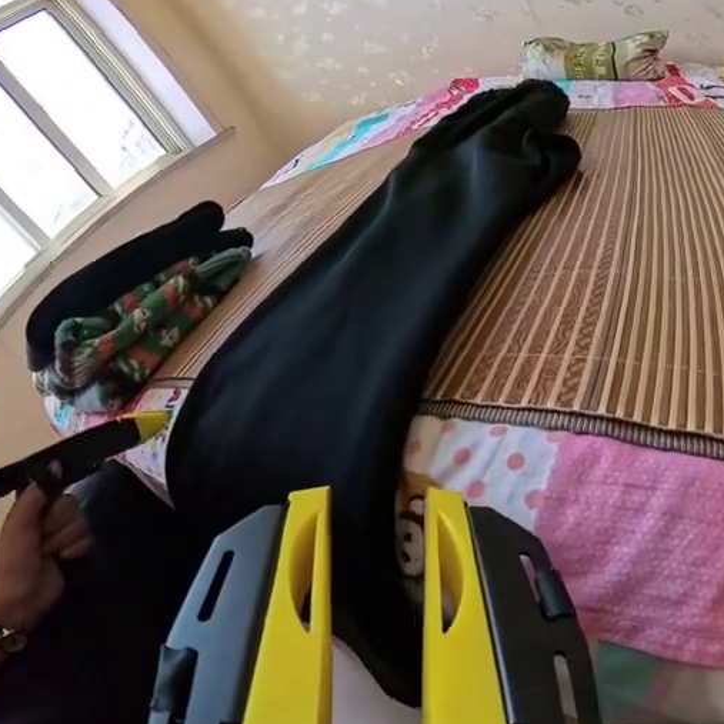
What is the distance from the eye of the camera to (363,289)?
342 mm

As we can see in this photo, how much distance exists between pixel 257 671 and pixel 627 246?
1.125 feet

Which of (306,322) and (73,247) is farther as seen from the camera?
(73,247)

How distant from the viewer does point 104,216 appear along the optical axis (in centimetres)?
145.3

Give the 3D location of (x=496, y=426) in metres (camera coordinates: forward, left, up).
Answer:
(0.193, -0.067, -0.029)

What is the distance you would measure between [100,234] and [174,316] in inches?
50.79

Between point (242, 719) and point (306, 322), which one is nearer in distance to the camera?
point (242, 719)

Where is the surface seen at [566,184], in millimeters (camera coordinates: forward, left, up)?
(420, -221, 216)

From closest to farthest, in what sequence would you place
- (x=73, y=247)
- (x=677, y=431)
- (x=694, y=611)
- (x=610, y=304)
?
1. (x=694, y=611)
2. (x=677, y=431)
3. (x=610, y=304)
4. (x=73, y=247)

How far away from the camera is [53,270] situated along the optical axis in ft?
4.333

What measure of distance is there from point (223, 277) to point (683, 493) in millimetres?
599

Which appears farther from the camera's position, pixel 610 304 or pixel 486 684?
pixel 610 304

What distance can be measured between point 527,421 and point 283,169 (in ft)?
5.003

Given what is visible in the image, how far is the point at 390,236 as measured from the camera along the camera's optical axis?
39.1 cm

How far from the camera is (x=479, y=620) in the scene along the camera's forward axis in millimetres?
65

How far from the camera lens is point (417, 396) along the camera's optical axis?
23.2 cm

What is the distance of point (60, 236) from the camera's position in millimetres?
1429

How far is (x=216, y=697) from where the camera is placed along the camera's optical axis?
49mm

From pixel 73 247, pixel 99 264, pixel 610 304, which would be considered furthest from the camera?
pixel 73 247

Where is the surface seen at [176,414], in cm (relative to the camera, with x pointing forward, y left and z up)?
(37.0, 18.0, -4.2)

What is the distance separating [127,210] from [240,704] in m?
1.878

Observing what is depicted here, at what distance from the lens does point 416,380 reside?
237mm

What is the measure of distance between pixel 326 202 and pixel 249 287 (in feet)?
0.917
